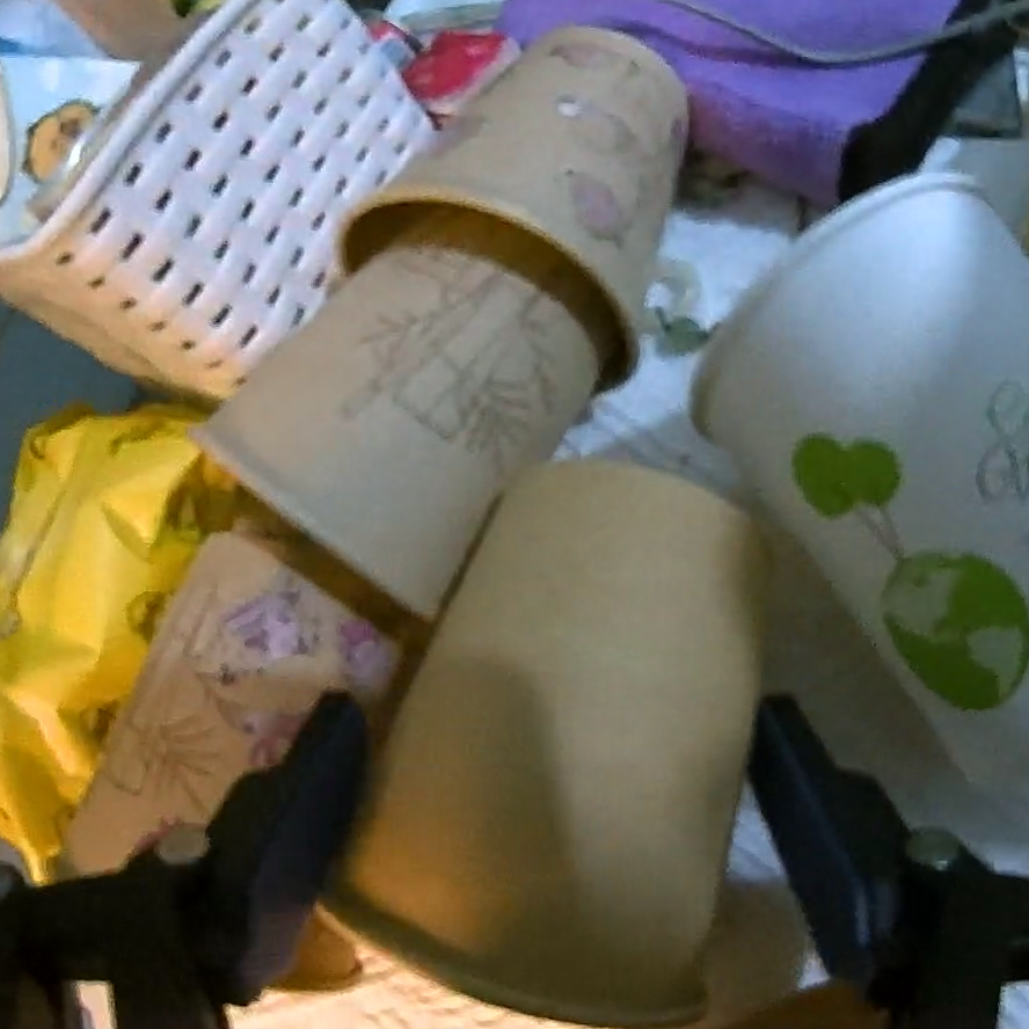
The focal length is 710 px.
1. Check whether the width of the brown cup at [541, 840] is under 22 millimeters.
No
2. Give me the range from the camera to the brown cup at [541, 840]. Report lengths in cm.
8.1
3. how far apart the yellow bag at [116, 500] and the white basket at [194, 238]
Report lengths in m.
0.062
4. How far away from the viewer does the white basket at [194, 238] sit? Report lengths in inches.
4.8
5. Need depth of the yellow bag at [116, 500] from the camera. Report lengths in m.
0.141
